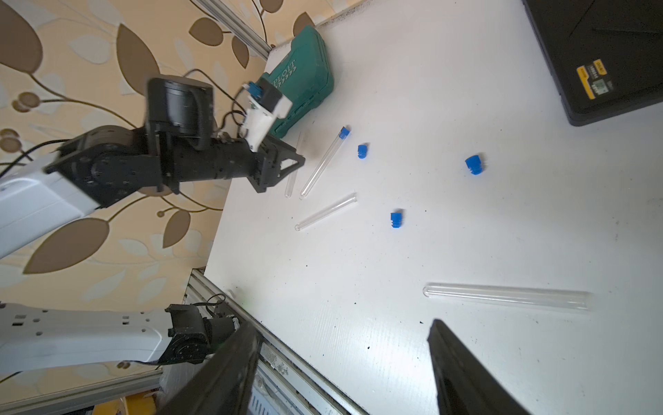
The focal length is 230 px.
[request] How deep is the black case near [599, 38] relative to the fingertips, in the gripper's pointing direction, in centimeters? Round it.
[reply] 23 cm
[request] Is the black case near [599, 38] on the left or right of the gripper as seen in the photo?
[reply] Right
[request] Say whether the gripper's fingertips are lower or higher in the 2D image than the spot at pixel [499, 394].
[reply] Higher
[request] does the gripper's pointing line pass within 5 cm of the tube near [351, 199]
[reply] No
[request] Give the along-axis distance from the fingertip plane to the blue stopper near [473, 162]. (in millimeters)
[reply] 229 mm
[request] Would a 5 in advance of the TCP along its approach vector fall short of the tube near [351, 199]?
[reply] Yes
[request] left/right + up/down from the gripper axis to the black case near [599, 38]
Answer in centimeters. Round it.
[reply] Right by 27 cm; up by 12 cm
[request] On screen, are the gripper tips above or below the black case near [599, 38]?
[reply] Below
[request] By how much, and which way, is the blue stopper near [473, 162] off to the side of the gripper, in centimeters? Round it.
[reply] Right by 17 cm
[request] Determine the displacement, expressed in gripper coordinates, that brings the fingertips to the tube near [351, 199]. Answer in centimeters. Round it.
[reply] Right by 2 cm; down by 9 cm; forward by 31 cm
